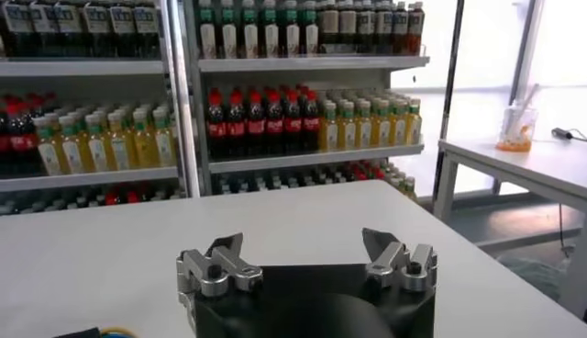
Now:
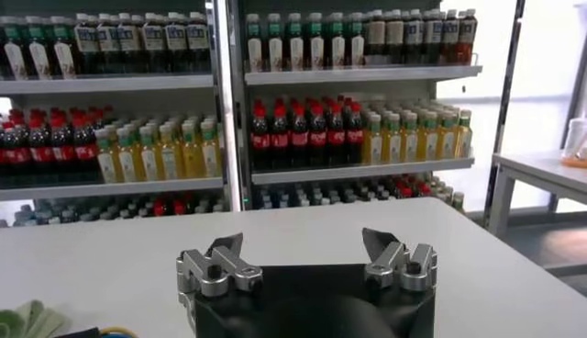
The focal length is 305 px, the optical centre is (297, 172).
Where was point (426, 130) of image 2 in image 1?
[380, 118]
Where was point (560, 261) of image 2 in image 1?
[501, 237]
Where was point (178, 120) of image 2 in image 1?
[129, 108]
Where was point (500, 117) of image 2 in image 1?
[445, 105]
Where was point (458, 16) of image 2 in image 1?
[407, 8]
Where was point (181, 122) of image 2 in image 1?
[132, 110]
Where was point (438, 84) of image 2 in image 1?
[392, 73]
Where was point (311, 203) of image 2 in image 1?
[269, 190]
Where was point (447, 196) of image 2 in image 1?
[400, 180]
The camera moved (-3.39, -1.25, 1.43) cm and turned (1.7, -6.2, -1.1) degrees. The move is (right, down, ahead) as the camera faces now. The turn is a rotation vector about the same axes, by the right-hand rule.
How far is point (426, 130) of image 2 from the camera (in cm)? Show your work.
Same point in image 1: (380, 118)
Lens distortion: small
Without the rotation = (380, 118) rotated by (-1.7, 6.2, 1.1) degrees = (417, 127)
Parallax in x = 417 - 426 = -9 px, too small to triangulate
Depth ≈ 116.1 cm
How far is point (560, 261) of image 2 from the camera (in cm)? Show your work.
Same point in image 1: (501, 237)
Lens distortion: small
Without the rotation = (501, 237) rotated by (-1.7, 6.2, 1.1) degrees = (553, 257)
Parallax in x = 553 - 560 = -7 px, too small to triangulate
Depth ≈ 173.3 cm
